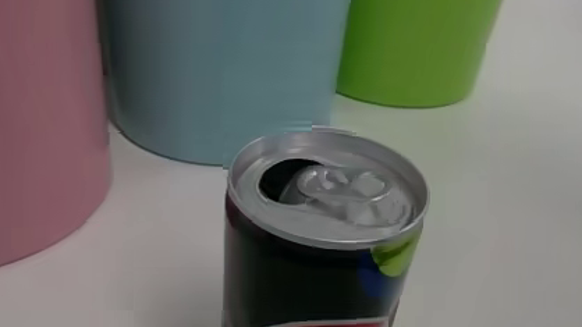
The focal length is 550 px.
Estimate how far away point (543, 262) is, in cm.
28.3
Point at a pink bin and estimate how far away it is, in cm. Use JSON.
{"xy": [31, 124], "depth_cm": 22.5}
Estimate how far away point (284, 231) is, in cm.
12.7
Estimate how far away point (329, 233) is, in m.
0.128
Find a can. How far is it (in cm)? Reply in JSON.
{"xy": [318, 253], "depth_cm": 12.5}
